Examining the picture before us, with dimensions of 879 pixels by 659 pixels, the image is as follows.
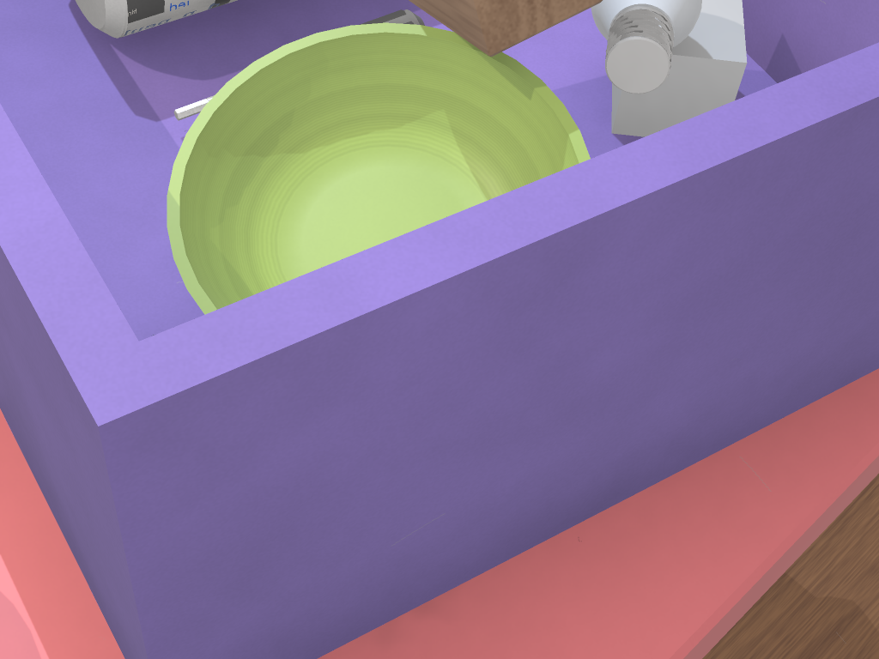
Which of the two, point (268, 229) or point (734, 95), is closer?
point (268, 229)

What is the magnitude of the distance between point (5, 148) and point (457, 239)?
78mm

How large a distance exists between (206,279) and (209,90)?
10.6 centimetres

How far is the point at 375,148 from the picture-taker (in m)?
0.36

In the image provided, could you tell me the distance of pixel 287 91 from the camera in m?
0.36

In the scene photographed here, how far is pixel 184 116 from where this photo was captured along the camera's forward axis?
1.311 ft

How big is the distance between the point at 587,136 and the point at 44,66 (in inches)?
6.35

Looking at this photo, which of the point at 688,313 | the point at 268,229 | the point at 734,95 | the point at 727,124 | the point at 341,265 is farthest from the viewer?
the point at 734,95

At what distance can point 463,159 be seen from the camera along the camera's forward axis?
0.36 m

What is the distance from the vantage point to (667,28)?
1.185 feet

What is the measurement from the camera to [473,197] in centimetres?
35.7

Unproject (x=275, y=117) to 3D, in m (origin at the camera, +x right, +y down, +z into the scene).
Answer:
(-0.041, -0.053, 0.357)

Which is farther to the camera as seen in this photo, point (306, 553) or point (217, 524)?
point (306, 553)

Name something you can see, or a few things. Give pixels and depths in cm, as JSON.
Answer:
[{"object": "bulb", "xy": [643, 39], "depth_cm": 35.1}]

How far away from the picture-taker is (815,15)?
0.41 metres

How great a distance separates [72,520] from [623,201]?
0.444ft

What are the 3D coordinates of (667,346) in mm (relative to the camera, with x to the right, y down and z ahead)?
(47, 3, 292)

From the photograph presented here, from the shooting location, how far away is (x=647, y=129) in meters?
0.41
